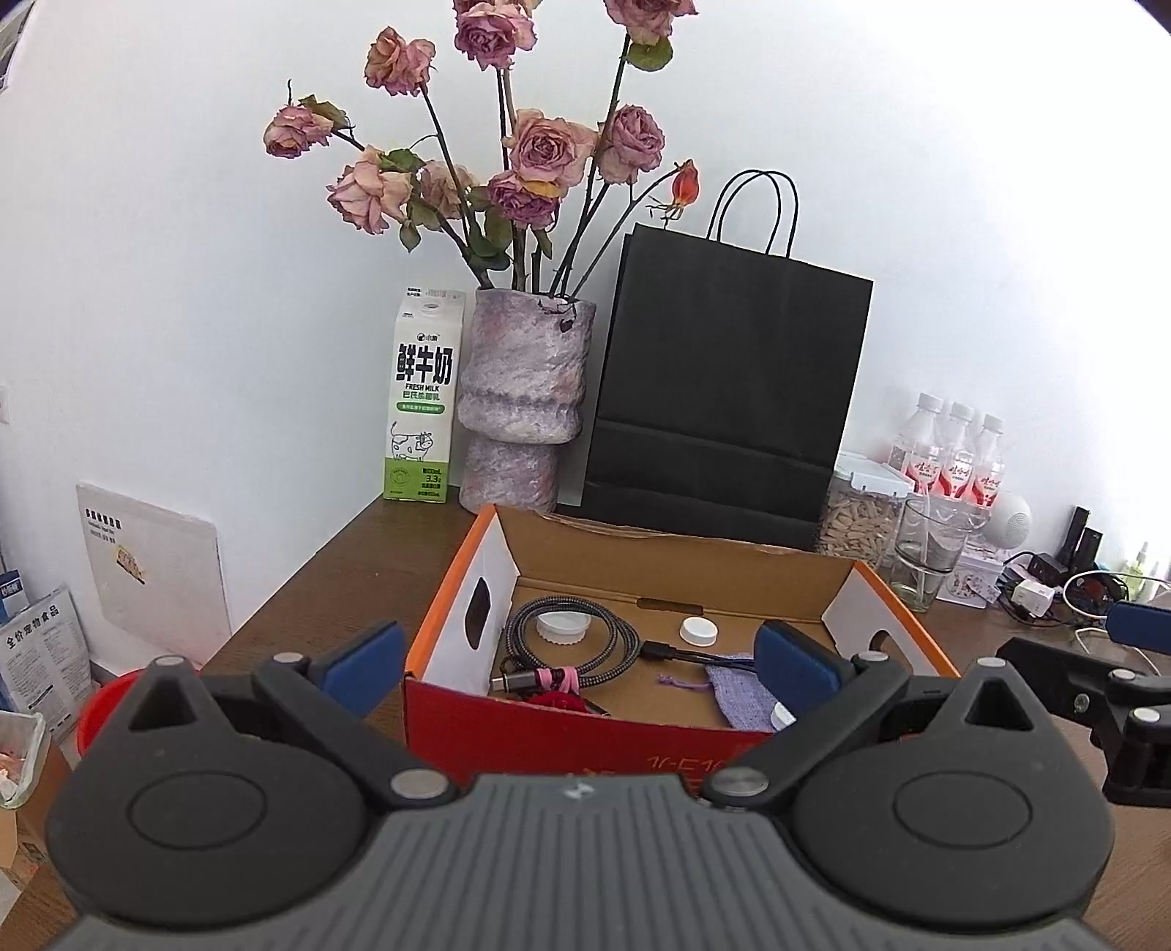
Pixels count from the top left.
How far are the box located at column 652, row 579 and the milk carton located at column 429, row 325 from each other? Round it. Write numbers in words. thirty-three centimetres
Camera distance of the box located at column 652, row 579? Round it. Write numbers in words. forty-four centimetres
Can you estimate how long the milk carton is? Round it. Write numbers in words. twenty-three centimetres
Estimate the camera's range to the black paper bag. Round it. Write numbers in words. fifty centimetres
